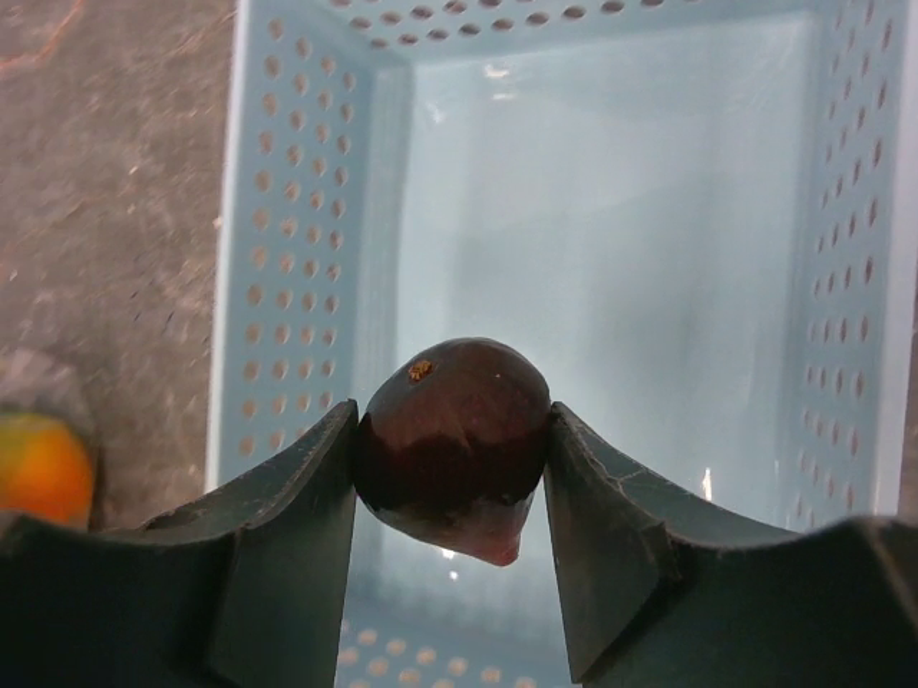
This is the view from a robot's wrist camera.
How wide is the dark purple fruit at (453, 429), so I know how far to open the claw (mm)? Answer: 43 mm
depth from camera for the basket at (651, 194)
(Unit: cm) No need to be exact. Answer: 23 cm
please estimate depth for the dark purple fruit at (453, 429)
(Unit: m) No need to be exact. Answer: 0.12 m
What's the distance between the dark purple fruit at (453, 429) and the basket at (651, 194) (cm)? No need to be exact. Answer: 15 cm
